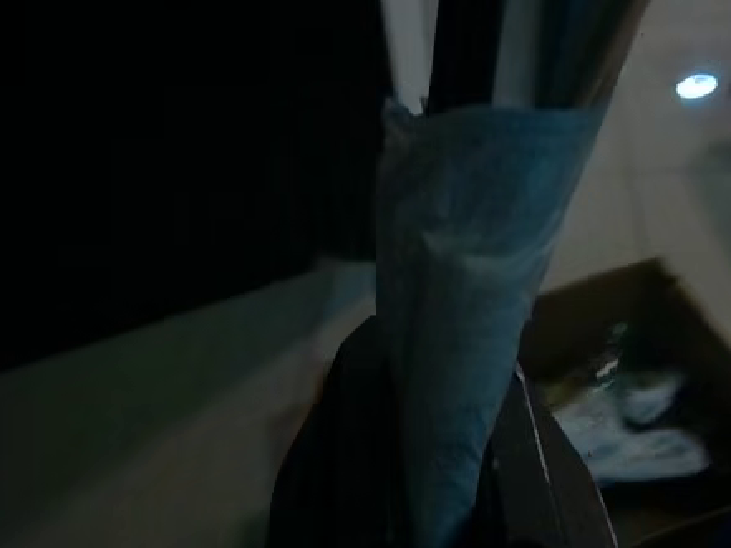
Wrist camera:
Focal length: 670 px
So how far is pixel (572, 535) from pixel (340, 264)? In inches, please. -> 40.6
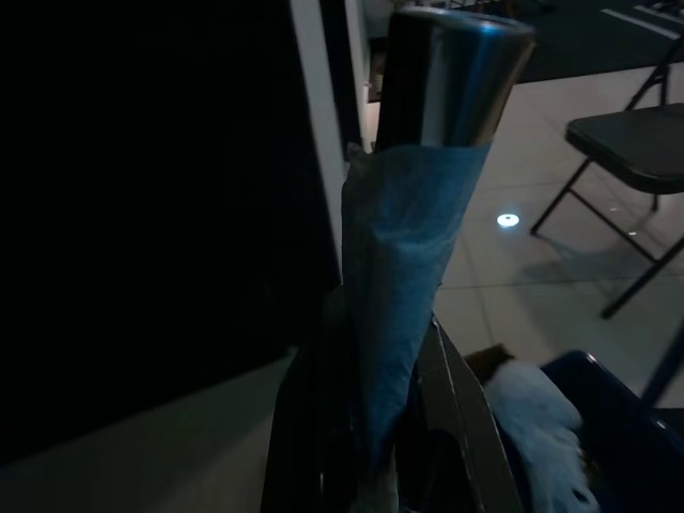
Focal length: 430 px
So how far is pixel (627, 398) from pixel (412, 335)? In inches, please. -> 26.3
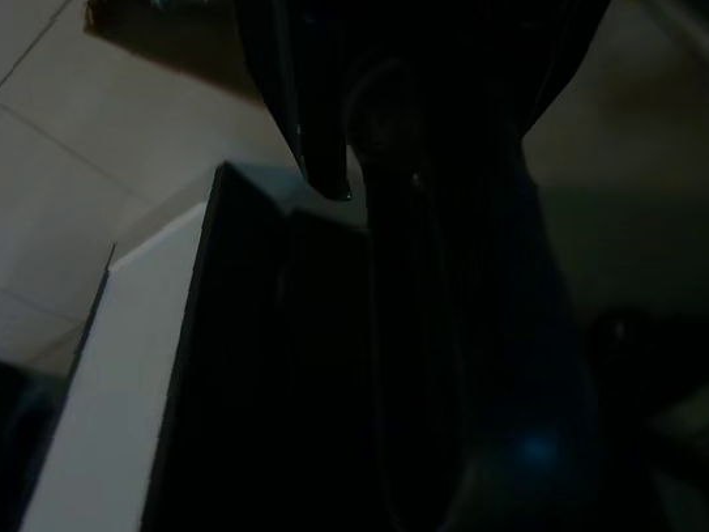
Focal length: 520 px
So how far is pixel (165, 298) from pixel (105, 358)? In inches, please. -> 6.3
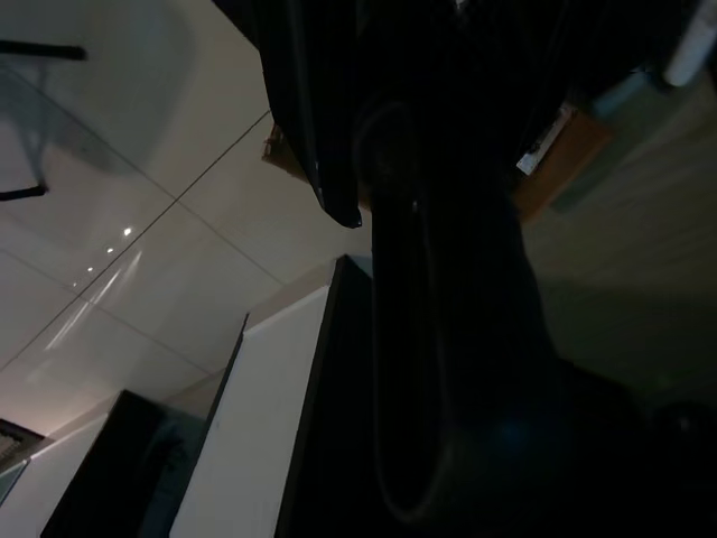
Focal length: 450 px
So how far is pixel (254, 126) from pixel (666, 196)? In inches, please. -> 32.1
